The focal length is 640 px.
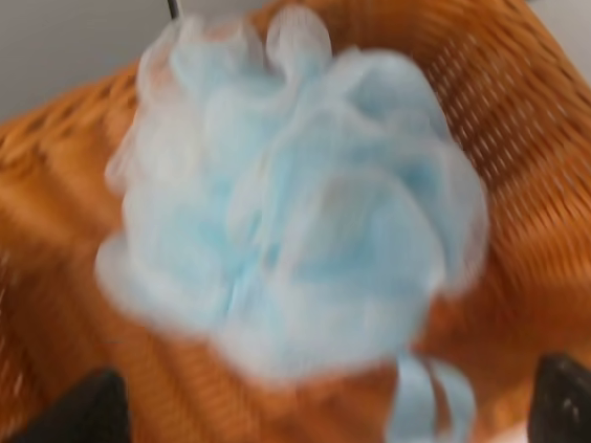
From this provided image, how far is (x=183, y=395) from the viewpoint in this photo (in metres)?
0.302

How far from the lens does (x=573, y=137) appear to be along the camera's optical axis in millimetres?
257

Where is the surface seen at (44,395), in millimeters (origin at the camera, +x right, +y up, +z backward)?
(-117, -81, -301)

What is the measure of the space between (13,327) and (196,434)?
0.102 m

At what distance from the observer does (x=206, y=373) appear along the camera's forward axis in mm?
306

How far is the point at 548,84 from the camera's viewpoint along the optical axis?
0.258 m

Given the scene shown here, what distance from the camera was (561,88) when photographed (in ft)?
0.837

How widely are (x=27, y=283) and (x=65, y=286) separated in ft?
0.060

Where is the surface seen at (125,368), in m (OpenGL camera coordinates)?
(-0.081, -0.070, -0.305)

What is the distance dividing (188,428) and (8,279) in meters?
0.114

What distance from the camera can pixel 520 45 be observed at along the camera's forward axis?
0.854ft

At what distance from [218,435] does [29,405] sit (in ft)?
0.284

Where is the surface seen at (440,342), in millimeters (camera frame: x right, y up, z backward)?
(69, -58, -304)

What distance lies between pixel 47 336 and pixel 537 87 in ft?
0.812

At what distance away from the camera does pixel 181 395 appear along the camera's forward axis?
302 millimetres

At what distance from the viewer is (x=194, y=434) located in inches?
11.66

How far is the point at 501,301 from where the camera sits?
312 millimetres
